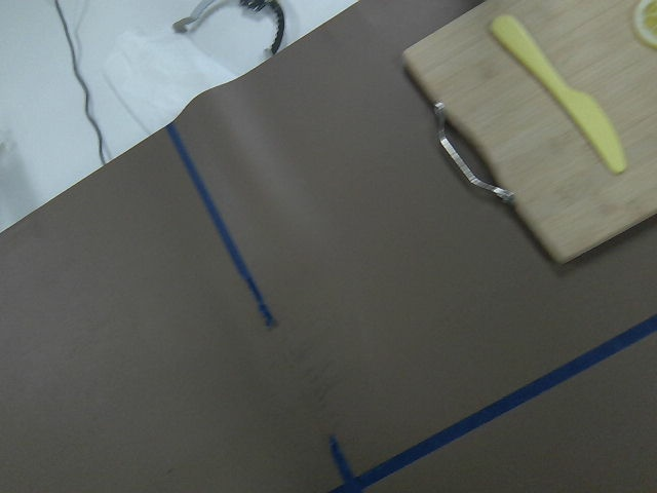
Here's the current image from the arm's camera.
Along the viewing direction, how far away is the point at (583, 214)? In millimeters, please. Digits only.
372

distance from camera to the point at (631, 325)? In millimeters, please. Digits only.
357

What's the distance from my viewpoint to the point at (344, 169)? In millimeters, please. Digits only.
448

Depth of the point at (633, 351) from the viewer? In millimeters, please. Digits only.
352

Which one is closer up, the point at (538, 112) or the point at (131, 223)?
point at (538, 112)

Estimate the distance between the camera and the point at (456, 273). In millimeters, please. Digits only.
398

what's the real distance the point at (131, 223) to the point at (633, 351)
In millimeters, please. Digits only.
461

